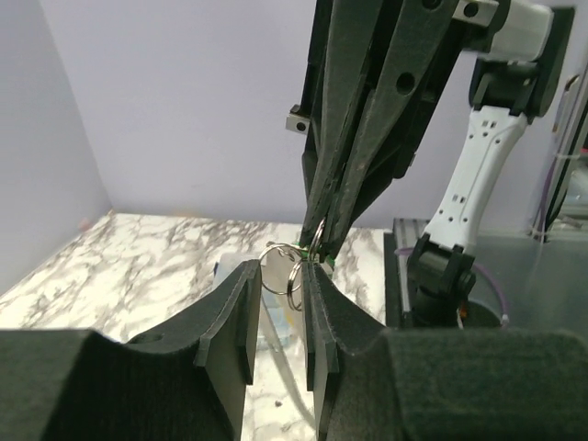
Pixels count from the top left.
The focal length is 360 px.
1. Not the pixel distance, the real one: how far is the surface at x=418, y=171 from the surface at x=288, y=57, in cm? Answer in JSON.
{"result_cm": 36.2}
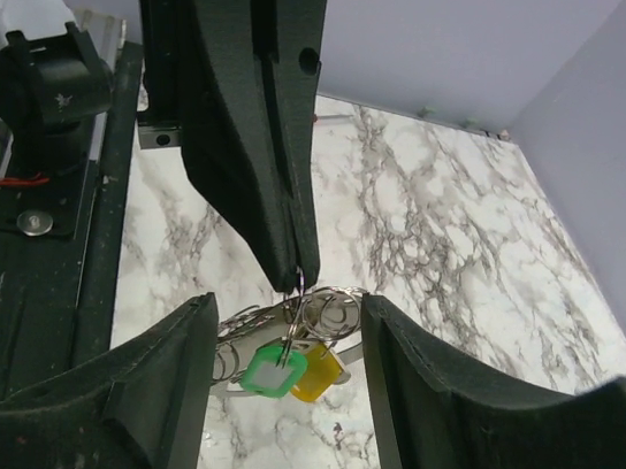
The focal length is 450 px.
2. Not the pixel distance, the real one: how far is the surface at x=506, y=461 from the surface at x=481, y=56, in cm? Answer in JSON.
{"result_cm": 86.5}
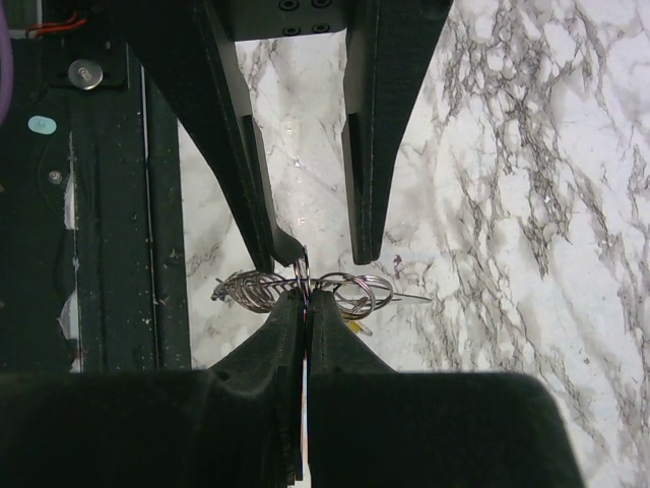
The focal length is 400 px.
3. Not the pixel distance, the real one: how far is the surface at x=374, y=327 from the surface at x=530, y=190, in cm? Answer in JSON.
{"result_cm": 24.1}
